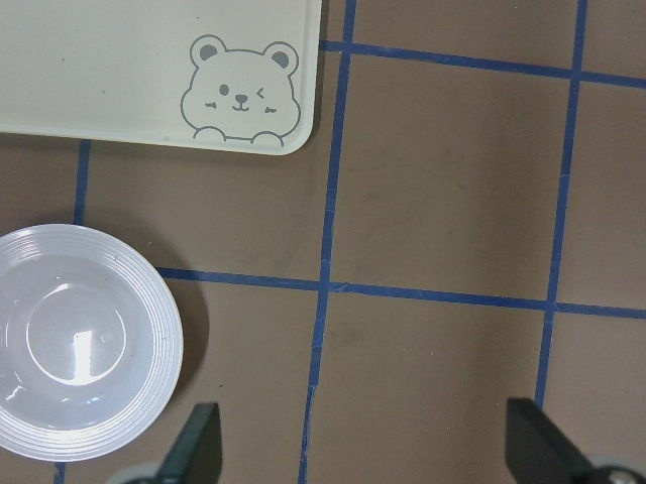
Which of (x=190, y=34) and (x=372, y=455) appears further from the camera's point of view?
(x=372, y=455)

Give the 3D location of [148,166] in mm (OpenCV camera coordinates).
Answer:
(-173, -74, 461)

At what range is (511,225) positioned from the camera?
48.3cm

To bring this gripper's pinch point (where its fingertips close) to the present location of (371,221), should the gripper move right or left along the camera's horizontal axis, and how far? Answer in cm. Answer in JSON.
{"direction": "right", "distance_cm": 3.6}

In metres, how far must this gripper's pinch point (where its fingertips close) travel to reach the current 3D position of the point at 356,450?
0.36

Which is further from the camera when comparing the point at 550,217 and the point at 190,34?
the point at 550,217

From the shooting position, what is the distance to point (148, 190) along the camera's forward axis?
18.18 inches

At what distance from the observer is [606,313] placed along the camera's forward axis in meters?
0.49

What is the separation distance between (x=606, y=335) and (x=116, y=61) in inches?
22.42

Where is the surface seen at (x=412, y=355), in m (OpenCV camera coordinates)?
(0.090, 0.117, 0.485)

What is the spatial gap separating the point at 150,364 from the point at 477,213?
0.36 meters

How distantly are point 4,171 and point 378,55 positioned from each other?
383 millimetres

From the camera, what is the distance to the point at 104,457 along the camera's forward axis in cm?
47.4

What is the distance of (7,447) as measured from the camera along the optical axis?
43.8 centimetres

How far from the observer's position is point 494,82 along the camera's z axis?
0.47 m

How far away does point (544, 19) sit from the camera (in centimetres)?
47.4

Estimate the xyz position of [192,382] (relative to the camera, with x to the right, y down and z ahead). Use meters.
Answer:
(-0.134, 0.142, 0.475)

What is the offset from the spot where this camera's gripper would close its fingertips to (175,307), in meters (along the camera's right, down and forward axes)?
(-0.152, 0.003, 0.278)

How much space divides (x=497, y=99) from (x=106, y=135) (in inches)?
15.29

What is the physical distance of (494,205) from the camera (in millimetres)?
481

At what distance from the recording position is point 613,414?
50.0 centimetres

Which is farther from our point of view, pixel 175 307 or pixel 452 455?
pixel 452 455

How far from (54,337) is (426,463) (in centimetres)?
39.8

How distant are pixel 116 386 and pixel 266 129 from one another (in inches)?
11.57

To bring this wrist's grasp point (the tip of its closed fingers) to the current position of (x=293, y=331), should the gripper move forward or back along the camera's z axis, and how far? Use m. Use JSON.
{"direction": "forward", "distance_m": 0.317}
